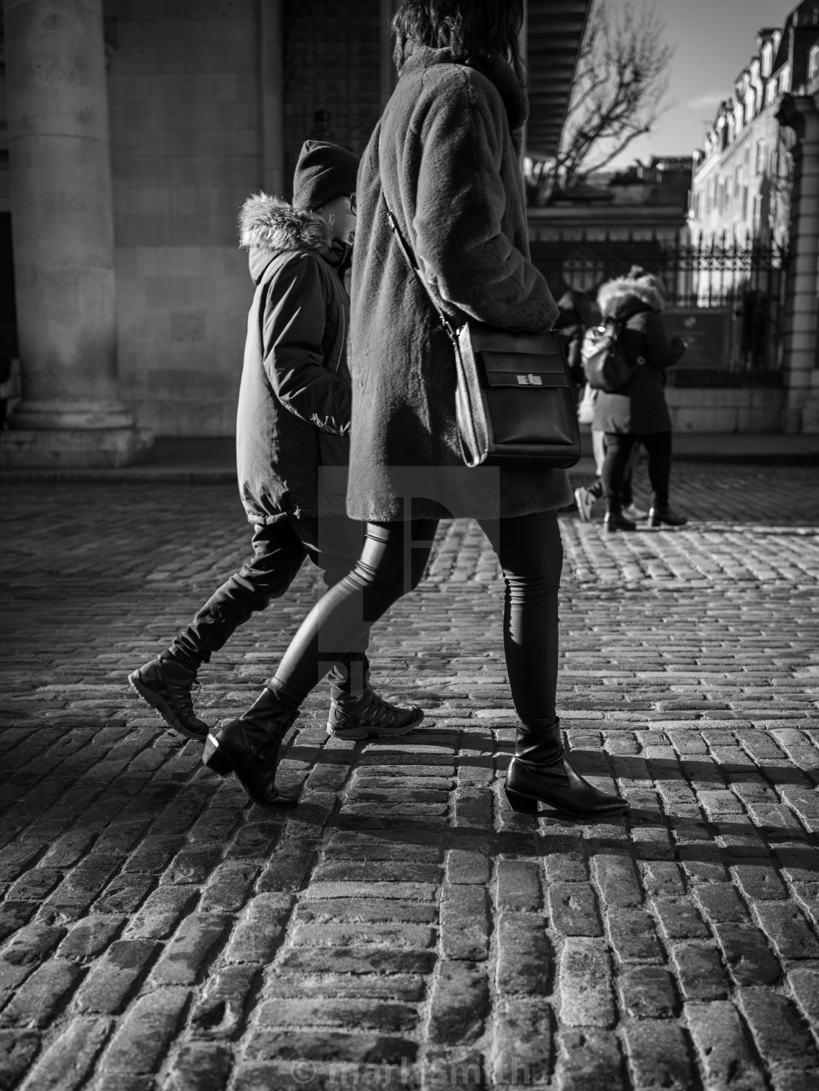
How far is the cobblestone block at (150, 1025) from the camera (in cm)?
216.2
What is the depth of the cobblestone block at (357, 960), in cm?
242.6
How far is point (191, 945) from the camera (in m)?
2.48
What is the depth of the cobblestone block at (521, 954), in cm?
244.3
